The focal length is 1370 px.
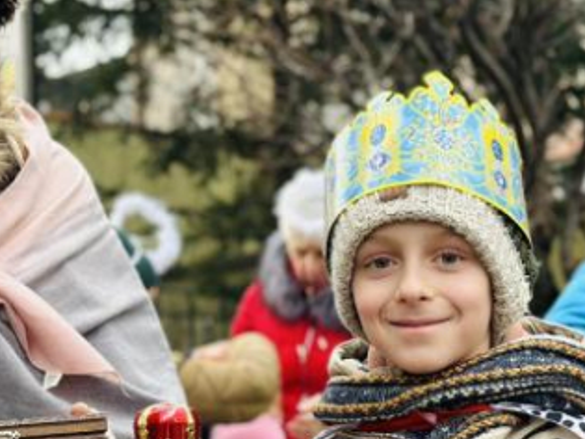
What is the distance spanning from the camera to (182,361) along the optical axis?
6.19 meters

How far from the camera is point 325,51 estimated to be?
1248 centimetres

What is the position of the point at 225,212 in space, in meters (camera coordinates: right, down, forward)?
(-0.68, -0.07, 13.93)

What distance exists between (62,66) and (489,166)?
11.6 m

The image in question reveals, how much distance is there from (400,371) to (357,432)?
0.47ft

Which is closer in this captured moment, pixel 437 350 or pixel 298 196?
pixel 437 350

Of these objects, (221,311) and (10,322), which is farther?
(221,311)

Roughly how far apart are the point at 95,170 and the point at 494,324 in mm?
12576

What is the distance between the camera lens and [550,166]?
485 inches

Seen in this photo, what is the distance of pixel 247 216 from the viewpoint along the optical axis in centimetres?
1385

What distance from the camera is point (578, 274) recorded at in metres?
3.90

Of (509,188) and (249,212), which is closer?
(509,188)

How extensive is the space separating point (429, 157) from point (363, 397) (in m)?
0.47

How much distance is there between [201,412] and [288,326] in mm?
767

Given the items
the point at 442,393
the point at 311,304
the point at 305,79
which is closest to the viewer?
the point at 442,393

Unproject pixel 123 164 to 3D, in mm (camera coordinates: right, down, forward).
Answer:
(-1836, -597, 14839)

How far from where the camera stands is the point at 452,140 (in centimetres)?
265

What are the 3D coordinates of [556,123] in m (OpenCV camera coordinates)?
(2.18, -0.79, 11.72)

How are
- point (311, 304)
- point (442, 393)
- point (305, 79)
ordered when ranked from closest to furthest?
point (442, 393) < point (311, 304) < point (305, 79)

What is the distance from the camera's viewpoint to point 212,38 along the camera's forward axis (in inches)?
524

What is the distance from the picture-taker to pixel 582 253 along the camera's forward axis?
12.9 m

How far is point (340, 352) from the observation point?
9.57ft

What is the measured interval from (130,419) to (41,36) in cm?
1113
